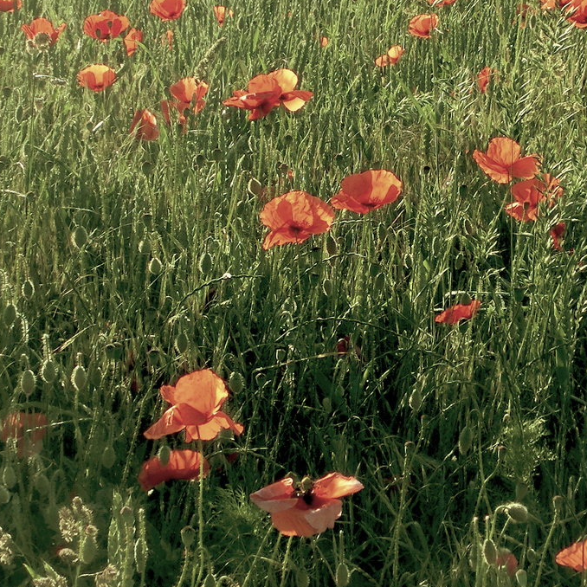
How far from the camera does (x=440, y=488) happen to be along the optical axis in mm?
1355

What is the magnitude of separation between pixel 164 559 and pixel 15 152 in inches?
48.2

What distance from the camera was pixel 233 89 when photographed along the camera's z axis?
8.52 feet

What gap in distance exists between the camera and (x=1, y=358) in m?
1.42

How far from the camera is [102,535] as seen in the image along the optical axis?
1.27 metres

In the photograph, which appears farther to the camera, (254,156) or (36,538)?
(254,156)

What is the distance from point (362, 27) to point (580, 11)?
0.80m

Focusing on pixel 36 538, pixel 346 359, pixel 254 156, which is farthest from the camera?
pixel 254 156

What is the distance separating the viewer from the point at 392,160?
7.22 ft

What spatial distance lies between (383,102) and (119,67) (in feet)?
2.39

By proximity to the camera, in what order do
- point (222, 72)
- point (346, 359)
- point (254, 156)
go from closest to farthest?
point (346, 359), point (254, 156), point (222, 72)

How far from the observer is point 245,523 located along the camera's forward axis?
4.12ft

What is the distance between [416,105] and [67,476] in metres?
1.26

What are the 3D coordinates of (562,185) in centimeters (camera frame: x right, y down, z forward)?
(55, -22, 188)

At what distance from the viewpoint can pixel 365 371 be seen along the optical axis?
4.94 ft

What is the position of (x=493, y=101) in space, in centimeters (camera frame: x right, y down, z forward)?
(53, -51, 244)

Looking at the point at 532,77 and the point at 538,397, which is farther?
the point at 532,77

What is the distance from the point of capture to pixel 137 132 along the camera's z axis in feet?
7.15

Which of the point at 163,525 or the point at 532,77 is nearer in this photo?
the point at 163,525

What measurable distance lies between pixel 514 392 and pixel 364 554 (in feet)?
1.10

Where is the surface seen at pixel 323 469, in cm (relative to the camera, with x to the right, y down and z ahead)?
(5, 27, 146)

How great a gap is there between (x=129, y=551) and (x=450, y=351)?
0.74 m

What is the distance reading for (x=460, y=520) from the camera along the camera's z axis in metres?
1.34
